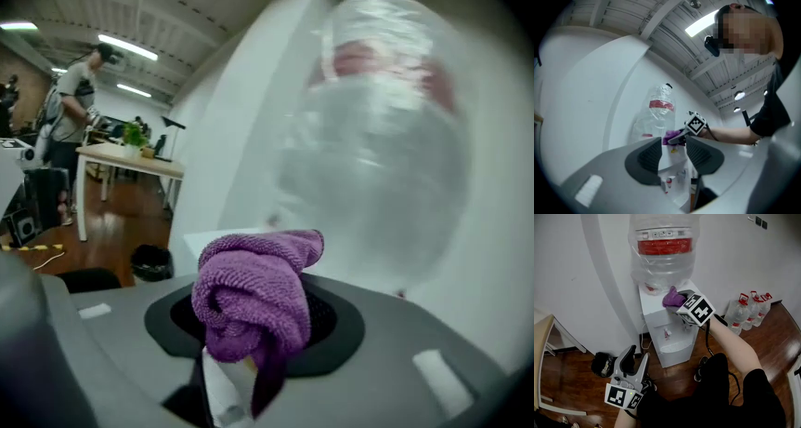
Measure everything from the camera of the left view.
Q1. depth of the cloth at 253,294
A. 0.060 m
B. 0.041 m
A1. A

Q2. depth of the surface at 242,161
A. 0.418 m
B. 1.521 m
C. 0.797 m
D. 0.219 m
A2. A

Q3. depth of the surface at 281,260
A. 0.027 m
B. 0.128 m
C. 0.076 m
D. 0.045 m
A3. C

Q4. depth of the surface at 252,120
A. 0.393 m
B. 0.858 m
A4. A

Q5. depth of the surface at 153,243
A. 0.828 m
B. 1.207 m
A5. B

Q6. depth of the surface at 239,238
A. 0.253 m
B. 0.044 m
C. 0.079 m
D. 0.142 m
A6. C

